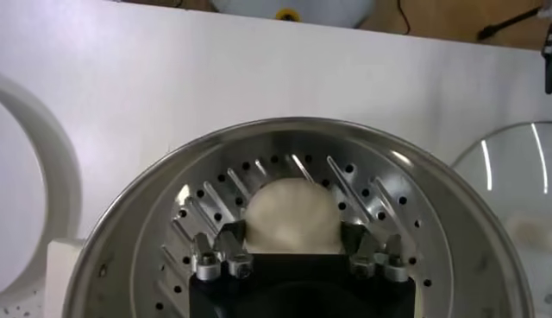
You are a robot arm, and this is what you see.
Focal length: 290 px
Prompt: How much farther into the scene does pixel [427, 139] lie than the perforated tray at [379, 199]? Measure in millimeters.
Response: 148 millimeters.

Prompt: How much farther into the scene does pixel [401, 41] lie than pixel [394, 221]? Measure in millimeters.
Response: 137 millimeters.

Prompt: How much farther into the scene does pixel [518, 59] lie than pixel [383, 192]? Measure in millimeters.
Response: 142 millimeters.

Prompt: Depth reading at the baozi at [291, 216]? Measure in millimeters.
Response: 228 millimeters.

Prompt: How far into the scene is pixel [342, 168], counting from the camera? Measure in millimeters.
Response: 243 millimeters.

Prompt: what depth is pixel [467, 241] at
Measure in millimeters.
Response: 214 millimeters.

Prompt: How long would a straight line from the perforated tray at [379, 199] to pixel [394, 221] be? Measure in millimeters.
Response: 24 millimeters.

